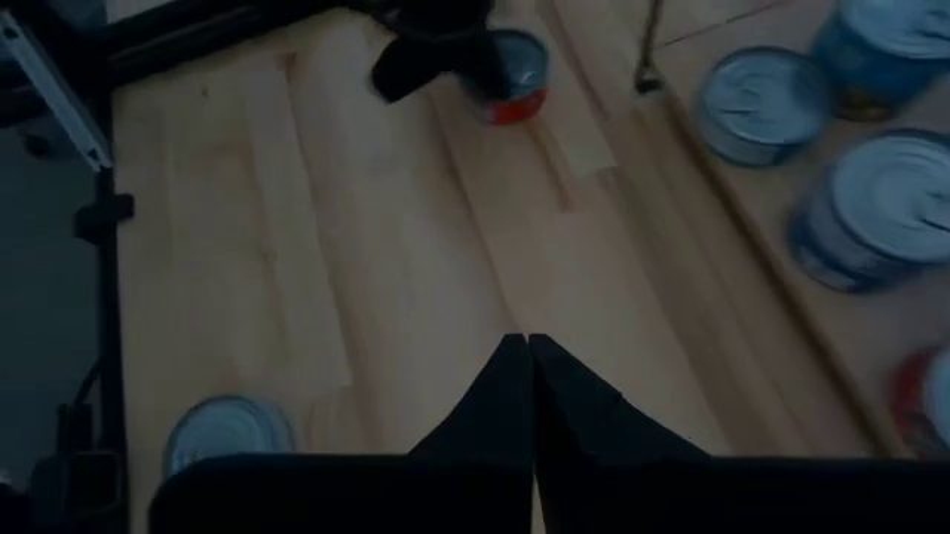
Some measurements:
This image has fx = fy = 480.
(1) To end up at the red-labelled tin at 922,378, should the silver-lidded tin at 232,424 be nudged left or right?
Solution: Right
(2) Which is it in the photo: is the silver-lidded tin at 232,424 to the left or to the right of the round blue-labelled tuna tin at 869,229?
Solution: Left
